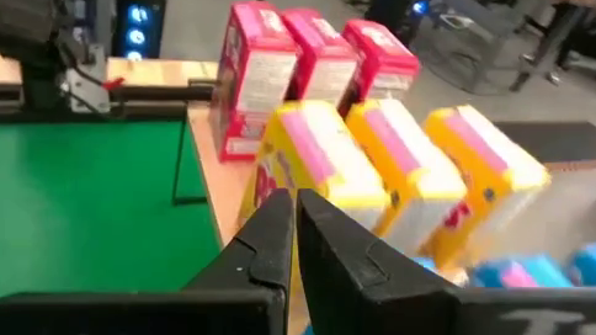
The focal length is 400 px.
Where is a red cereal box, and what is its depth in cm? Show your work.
Location: (328, 64)
Edge pixels: (298, 59), (357, 54)
Span in pixels = sqrt((357 - 298)^2 + (59 - 54)^2) = 59 px
True span ≈ 4.7 cm
Depth = focal length * true span / span in pixels = 400 * 4.7 / 59 = 31.9 cm
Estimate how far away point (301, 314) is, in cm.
26.4
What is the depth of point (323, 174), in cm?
19.0
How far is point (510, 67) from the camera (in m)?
3.223
